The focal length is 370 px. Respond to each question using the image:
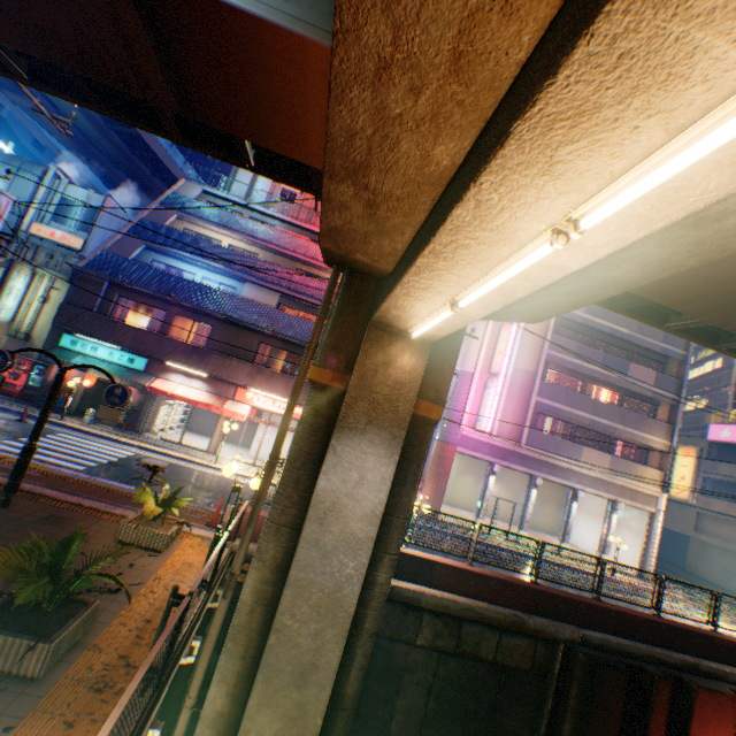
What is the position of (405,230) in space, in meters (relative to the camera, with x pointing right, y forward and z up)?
(0.54, 5.30, 1.98)

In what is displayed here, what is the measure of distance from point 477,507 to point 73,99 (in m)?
24.4

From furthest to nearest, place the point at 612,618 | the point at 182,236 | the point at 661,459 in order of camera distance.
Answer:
the point at 661,459
the point at 182,236
the point at 612,618

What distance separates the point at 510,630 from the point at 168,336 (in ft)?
68.3

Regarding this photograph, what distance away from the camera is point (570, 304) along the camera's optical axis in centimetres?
594

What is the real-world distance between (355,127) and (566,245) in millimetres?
2382

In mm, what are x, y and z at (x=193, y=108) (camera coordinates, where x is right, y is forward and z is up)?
(-2565, 5418, 3818)

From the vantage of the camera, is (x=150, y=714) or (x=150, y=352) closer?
(x=150, y=714)

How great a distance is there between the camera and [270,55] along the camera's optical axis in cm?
418

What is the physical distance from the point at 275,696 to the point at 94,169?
5608 centimetres

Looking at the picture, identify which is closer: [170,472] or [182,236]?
[170,472]

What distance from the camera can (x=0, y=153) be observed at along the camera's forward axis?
175 feet

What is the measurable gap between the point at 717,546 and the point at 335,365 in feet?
140

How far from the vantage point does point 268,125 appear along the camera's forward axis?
209 inches

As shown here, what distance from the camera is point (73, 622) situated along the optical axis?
4781mm

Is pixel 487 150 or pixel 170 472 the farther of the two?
pixel 170 472

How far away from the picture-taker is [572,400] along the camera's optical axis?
23.4 m

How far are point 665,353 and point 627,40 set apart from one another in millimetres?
29789

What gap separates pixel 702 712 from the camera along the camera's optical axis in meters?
10.6

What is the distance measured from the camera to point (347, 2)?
103 inches

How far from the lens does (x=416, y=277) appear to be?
5227 mm

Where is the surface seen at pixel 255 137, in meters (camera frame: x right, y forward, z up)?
(-1.71, 5.62, 3.52)

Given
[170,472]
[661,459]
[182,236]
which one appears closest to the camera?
[170,472]
